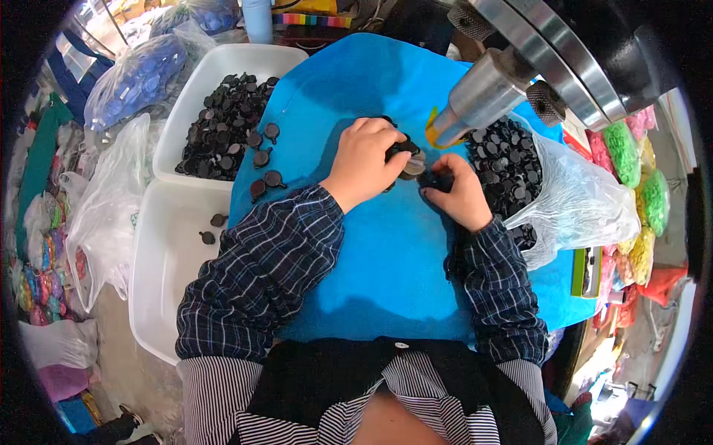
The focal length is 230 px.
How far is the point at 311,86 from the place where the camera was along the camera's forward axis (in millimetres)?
321

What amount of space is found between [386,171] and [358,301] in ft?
0.573

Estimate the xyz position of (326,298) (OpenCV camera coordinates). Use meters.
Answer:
(-0.038, 0.097, 0.291)

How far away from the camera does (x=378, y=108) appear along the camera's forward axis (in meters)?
0.338

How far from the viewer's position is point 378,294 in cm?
30.6

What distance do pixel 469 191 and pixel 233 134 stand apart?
413mm

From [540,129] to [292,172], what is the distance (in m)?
0.618

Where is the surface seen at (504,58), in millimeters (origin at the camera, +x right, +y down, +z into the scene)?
(108, -121, 104)

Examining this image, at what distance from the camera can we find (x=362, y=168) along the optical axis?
0.257 metres

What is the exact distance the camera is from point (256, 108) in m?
0.398

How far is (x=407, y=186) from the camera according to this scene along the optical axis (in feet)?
1.109

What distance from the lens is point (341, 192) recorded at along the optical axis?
26.0 centimetres

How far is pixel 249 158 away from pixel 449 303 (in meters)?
0.380

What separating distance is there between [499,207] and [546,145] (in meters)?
0.185

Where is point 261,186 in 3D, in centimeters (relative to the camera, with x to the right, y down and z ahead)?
(-13.3, -5.6, 30.3)

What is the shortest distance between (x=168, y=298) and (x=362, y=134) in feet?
1.635

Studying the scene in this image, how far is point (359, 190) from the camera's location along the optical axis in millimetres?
263

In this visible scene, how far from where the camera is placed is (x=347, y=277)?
0.302 metres
